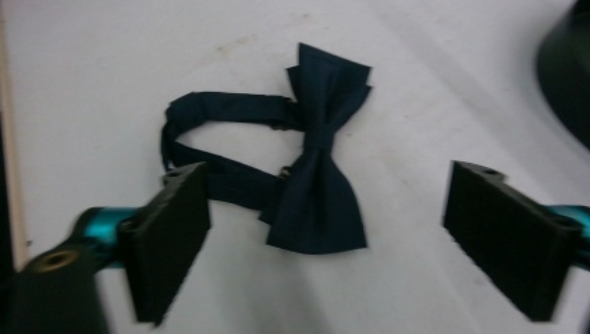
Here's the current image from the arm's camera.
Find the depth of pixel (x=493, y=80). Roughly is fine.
About 20 cm
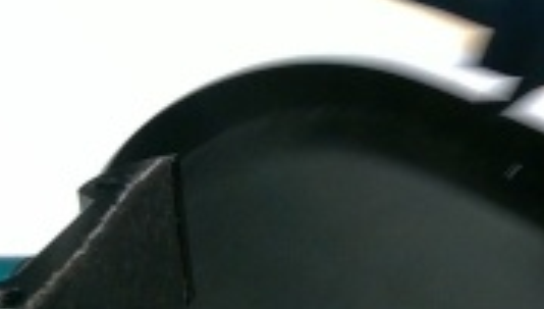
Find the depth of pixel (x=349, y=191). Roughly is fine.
About 26 cm
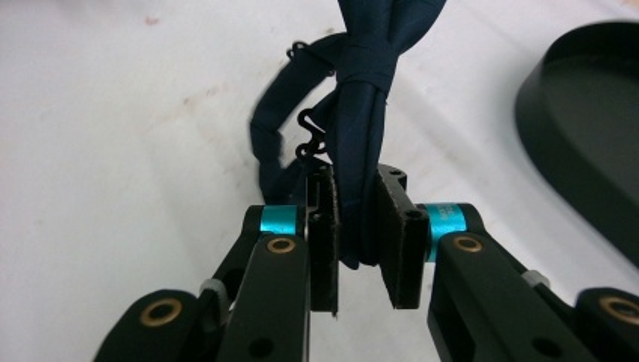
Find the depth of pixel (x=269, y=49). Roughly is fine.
About 24 cm
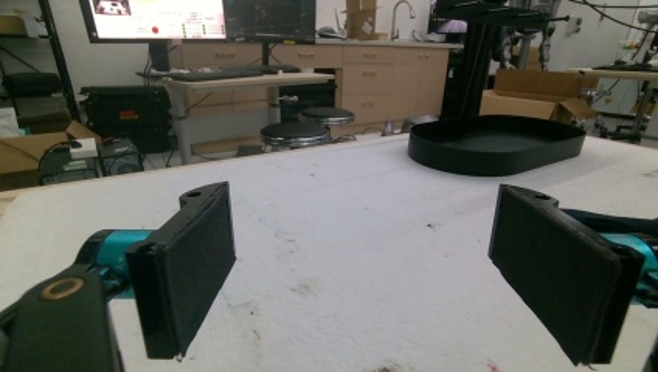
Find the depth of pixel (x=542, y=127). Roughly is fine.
About 55 cm
